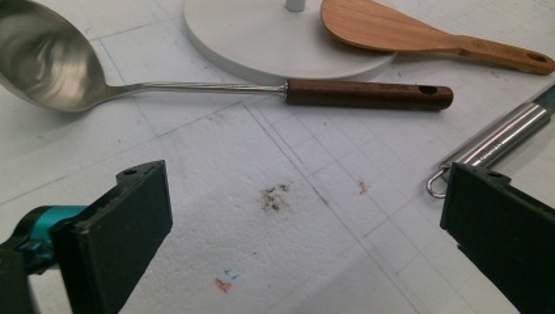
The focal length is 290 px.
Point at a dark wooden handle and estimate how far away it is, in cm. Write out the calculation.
Pixel: (309, 92)
Edges: (287, 91), (452, 99)
Size in pixels = √((452 − 287)² + (99 − 91)²) = 165 px
Real size ≈ 12.4 cm
Depth = focal length × real size / size in pixels = 290 × 12.4 / 165 = 21.8 cm
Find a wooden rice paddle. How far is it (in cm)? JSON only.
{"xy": [371, 26], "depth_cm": 24.4}
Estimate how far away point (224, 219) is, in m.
0.159
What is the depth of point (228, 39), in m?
0.235
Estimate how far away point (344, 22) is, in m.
0.240
